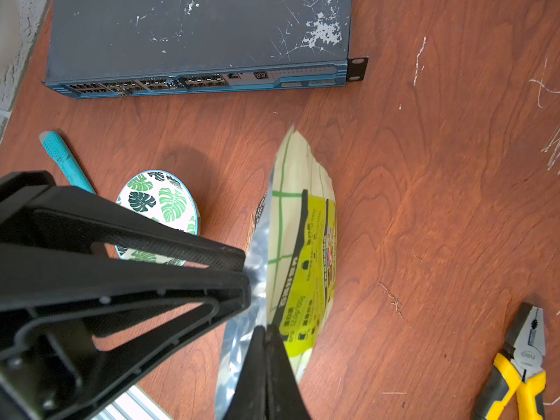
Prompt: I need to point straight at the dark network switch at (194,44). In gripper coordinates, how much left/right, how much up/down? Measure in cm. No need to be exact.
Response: Move the gripper 10 cm left and 13 cm up.

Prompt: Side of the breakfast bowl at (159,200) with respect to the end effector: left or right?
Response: Going by the photo, left.

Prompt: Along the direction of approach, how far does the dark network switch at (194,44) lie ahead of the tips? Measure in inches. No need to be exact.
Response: Around 11 in forward.

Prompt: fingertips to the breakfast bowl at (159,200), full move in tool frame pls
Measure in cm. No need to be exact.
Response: The hand-frame displacement from the fingertips to the breakfast bowl at (159,200) is 15 cm left, 5 cm down and 23 cm forward.

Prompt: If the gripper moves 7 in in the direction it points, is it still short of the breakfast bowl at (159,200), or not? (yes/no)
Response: yes

